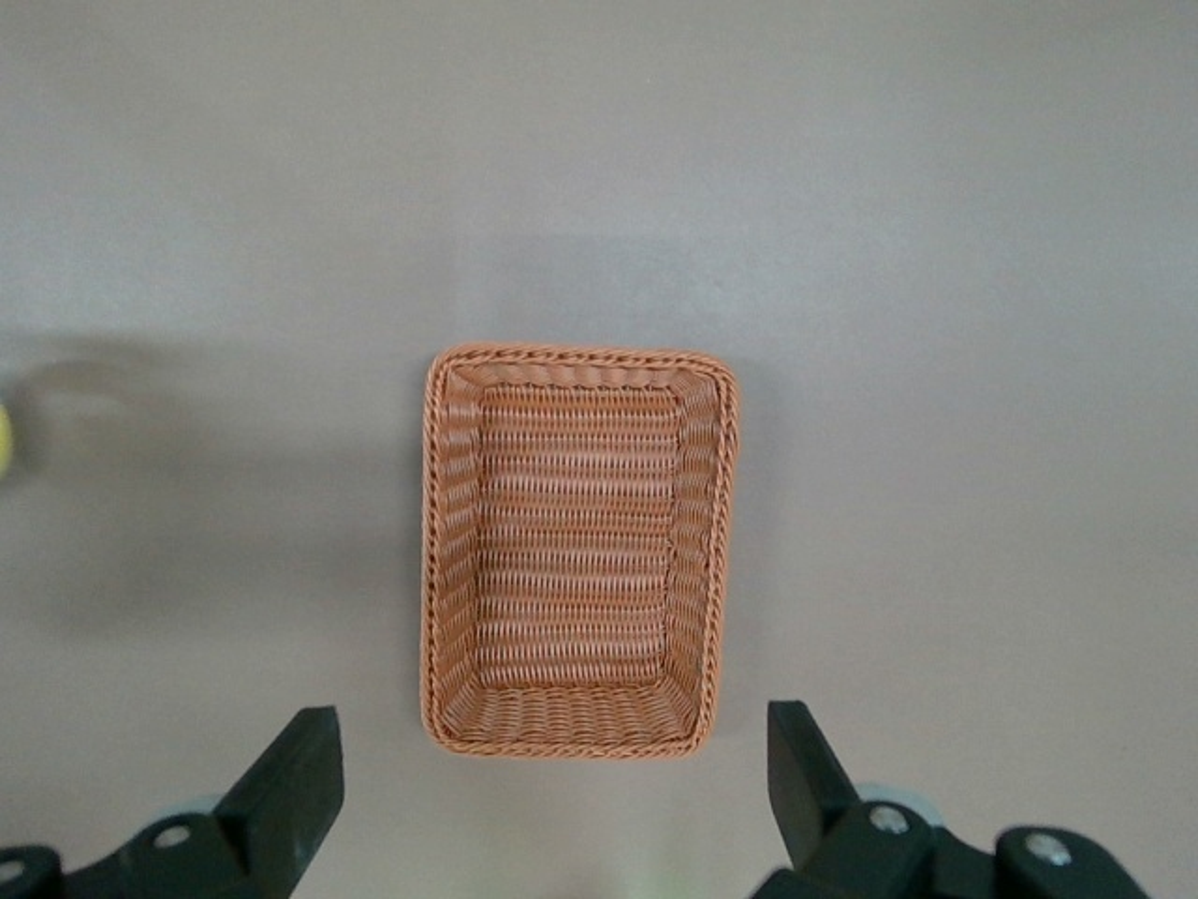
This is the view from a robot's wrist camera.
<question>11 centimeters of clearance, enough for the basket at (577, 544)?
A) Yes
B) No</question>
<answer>B</answer>
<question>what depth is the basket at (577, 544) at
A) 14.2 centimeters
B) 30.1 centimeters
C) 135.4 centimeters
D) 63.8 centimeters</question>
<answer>D</answer>
